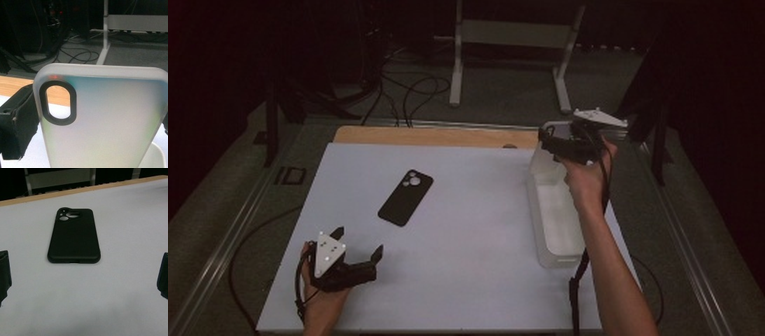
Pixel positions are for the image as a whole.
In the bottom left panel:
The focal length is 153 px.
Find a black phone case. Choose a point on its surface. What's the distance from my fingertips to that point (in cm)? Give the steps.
Where the fingertips would meet: pixel (82, 262), depth: about 11.4 cm
Black phone case: pixel (74, 236), depth: about 25.5 cm
Forward = object depth - fingertip depth = 25.5 - 11.4 = 14.1 cm
Right of the fingertips: about -0.2 cm
Down from the fingertips: about -3.4 cm
Total distance = sqrt(forward^2 + right^2 + down^2) = sqrt(14.1^2 + (-0.2)^2 + (-3.4)^2) = 14.5 cm
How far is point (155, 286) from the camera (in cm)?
18.5
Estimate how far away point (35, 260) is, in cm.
22.6
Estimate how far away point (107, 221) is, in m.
0.309
